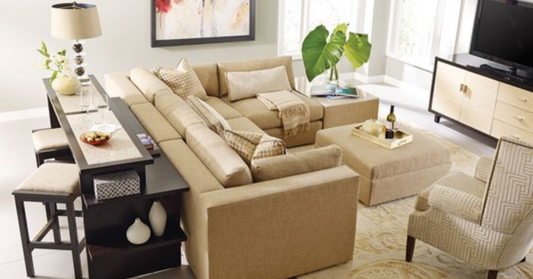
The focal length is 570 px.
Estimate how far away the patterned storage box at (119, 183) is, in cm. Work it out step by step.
Endpoints: (93, 188), (140, 181)
True size ≈ 26.2 cm
Apparent size = sqrt((140 - 93)^2 + (188 - 181)^2) = 48 px
Distance from the camera = focal length * true size / apparent size = 570 * 26.2 / 48 = 311.1 cm
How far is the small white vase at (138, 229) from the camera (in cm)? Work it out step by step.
Endpoints: (146, 224), (130, 243)
True size ≈ 14.3 cm
Apparent size = sqrt((146 - 130)^2 + (243 - 224)^2) = 25 px
Distance from the camera = focal length * true size / apparent size = 570 * 14.3 / 25 = 326.0 cm
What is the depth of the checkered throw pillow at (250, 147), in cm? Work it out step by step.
Endpoints: (226, 142), (286, 147)
True size ≈ 37.6 cm
Apparent size = sqrt((286 - 226)^2 + (147 - 142)^2) = 60 px
Distance from the camera = focal length * true size / apparent size = 570 * 37.6 / 60 = 357.2 cm
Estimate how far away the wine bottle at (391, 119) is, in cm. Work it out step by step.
Endpoints: (392, 104), (388, 139)
True size ≈ 28.6 cm
Apparent size = sqrt((392 - 388)^2 + (139 - 104)^2) = 35 px
Distance from the camera = focal length * true size / apparent size = 570 * 28.6 / 35 = 465.8 cm
